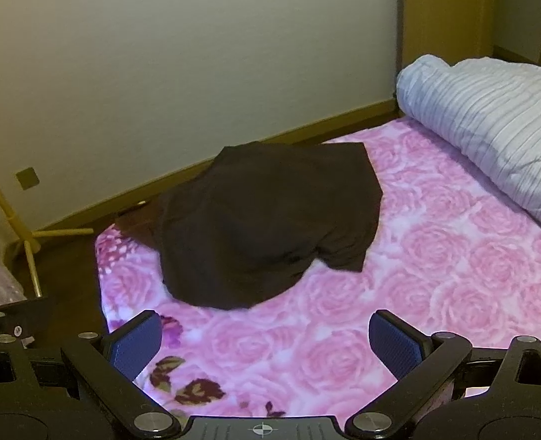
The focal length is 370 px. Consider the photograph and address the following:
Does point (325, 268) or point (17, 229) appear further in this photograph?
point (17, 229)

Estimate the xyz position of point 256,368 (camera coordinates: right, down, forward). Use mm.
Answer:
(-17, 189, 451)

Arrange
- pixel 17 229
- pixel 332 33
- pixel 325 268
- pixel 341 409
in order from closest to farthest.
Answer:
1. pixel 341 409
2. pixel 325 268
3. pixel 17 229
4. pixel 332 33

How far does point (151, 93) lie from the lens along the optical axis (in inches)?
49.18

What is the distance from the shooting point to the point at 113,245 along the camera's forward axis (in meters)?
0.619

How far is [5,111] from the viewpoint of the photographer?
99.6 centimetres

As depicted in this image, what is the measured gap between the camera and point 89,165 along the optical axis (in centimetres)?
129.7

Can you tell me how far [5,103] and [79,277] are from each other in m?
0.698

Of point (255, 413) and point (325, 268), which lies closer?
point (255, 413)

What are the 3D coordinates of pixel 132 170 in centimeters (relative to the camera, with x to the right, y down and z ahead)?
(-54.7, -19.9, 141.1)

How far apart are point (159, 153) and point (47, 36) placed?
64.9cm

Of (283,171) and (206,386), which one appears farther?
(283,171)

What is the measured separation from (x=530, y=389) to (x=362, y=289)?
0.486 m

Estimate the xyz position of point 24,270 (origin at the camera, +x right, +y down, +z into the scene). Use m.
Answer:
(-0.962, 0.192, 1.228)

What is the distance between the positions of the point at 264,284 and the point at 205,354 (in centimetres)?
13.2

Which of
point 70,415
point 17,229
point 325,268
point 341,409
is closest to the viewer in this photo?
point 70,415

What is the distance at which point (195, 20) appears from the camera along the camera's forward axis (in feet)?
3.763

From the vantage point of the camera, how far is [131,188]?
1.461 meters

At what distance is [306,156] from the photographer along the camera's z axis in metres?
0.718

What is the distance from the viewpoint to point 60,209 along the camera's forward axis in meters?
1.340

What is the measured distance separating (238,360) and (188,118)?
3.696 ft

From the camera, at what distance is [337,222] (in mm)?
593

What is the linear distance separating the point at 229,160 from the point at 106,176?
2.823ft
